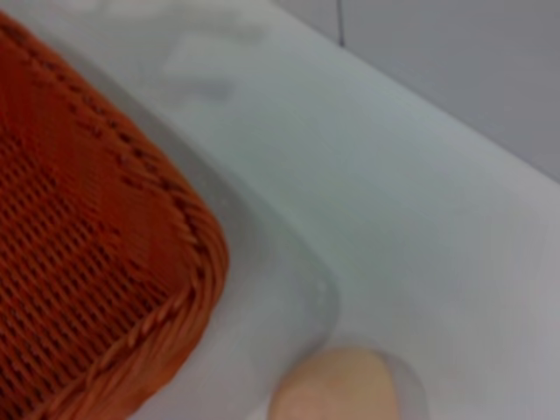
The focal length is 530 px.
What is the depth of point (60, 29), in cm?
39.8
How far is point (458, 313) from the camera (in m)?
0.268
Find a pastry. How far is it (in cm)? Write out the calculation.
Pixel: (337, 391)
Endpoints: (280, 383), (393, 383)
Apparent span = 393 - 280 = 113 px
Real span ≈ 5.4 cm
Distance = focal length · real span / apparent span = 530 · 5.4 / 113 = 25.3 cm
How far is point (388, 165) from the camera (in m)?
0.313
